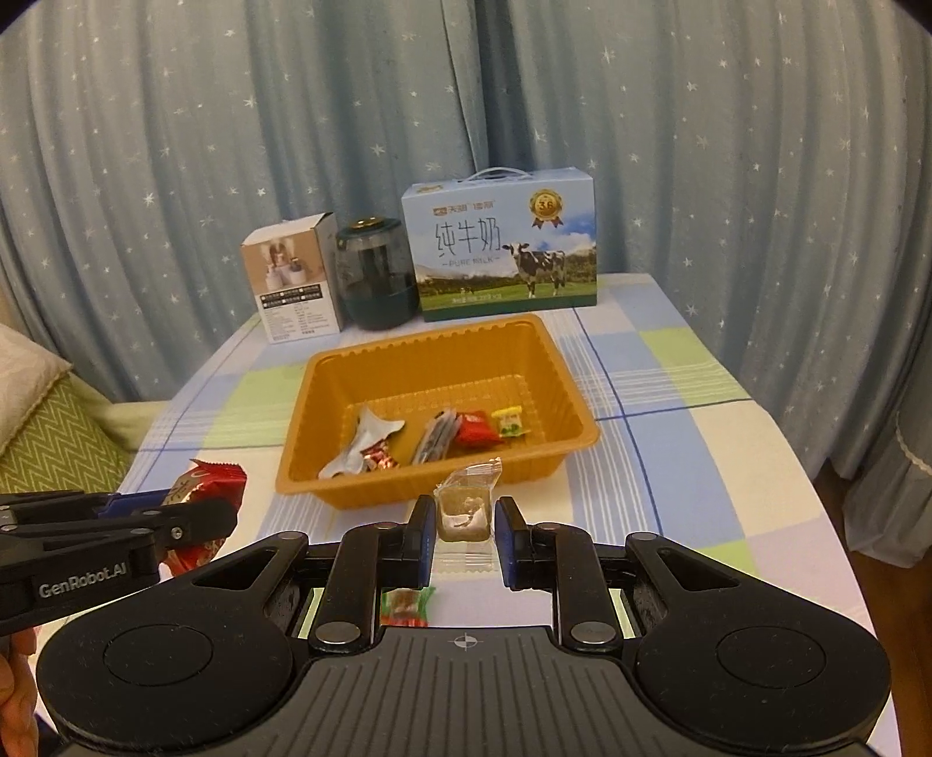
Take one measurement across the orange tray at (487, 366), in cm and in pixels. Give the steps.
Actual size ≈ 27.1 cm
Edge pixels: (286, 438), (577, 388)
Size in the image = √((577 - 286)² + (438 - 388)²) = 295 px
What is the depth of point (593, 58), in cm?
56.6
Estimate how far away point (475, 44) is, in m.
0.539
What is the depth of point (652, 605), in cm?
6.7
